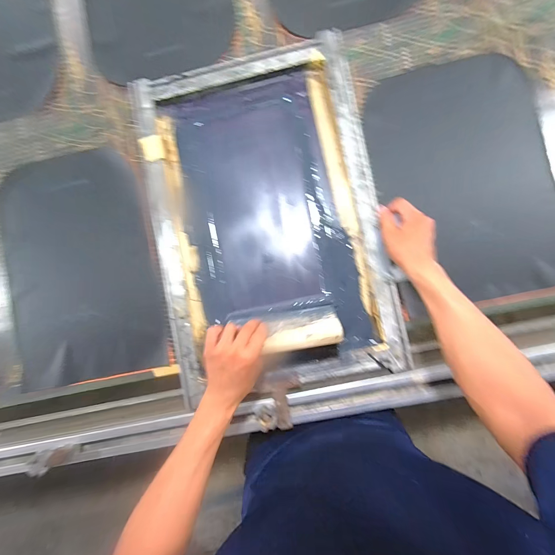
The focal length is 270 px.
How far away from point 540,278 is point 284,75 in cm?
61.2

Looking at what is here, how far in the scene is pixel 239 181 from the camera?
549mm

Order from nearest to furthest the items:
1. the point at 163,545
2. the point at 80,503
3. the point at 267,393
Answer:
the point at 163,545, the point at 267,393, the point at 80,503

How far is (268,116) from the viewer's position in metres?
0.545

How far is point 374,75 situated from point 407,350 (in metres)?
0.535

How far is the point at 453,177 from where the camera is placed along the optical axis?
51.9 centimetres

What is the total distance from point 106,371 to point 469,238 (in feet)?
2.536

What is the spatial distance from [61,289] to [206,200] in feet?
1.167

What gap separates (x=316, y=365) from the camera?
50.2cm

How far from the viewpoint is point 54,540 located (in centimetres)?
146.8

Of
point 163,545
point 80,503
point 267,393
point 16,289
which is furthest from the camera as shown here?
point 80,503

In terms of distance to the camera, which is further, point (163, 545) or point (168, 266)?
point (168, 266)

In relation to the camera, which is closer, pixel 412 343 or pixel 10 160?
pixel 412 343

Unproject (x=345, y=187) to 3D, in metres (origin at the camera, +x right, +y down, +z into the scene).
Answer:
(0.131, -0.174, 0.524)

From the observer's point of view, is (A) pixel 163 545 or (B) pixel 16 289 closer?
(A) pixel 163 545

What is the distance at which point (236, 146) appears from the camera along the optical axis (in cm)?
54.9

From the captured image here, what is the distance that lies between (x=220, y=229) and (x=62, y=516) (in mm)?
2053

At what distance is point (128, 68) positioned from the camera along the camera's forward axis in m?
0.577

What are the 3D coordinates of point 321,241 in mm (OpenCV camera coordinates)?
(86, -70, 532)

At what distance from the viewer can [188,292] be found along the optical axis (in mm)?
535

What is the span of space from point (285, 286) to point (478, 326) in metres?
0.315

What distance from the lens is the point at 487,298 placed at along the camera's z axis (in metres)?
0.518

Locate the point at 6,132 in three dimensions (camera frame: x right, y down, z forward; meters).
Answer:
(-0.607, -0.324, 0.607)
